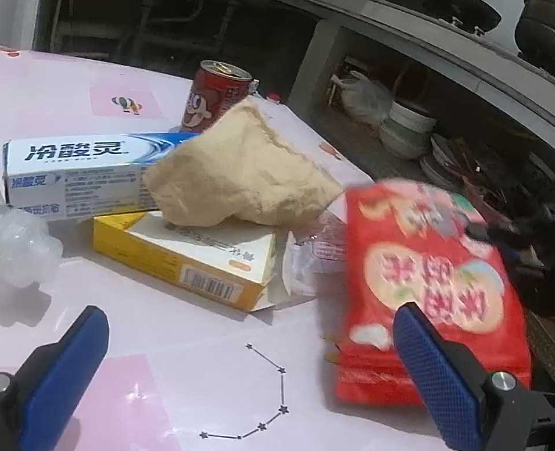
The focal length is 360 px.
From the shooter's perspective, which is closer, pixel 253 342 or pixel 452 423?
pixel 452 423

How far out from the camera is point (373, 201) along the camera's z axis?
270 mm

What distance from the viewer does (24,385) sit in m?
0.06

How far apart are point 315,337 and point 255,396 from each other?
0.219 feet

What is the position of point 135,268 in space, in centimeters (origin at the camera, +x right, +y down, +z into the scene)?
(-9.4, 2.9, 22.2)

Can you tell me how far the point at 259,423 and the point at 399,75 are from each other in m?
1.37

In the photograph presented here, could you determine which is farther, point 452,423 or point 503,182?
point 503,182

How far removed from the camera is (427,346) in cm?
9.3

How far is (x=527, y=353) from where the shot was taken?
192 mm

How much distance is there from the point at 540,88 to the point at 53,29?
1690mm

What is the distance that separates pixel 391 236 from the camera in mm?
246

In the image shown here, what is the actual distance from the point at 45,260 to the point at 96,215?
55 mm

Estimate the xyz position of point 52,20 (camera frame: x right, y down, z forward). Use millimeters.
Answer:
(-937, -860, 1095)

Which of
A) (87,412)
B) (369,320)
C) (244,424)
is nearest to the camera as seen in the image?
(87,412)

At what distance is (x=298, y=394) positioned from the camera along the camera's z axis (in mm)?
193

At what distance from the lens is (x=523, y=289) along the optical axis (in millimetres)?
272

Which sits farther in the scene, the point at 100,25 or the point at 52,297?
the point at 100,25

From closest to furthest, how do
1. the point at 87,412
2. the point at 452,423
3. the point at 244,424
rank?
1. the point at 452,423
2. the point at 87,412
3. the point at 244,424

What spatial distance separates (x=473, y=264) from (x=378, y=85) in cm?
101.0

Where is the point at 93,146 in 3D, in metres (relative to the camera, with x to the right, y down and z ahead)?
(-0.117, -0.050, 0.201)

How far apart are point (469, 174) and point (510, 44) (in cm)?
68.9

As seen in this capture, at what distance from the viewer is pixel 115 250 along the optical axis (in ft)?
0.70

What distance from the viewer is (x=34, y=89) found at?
35.7cm
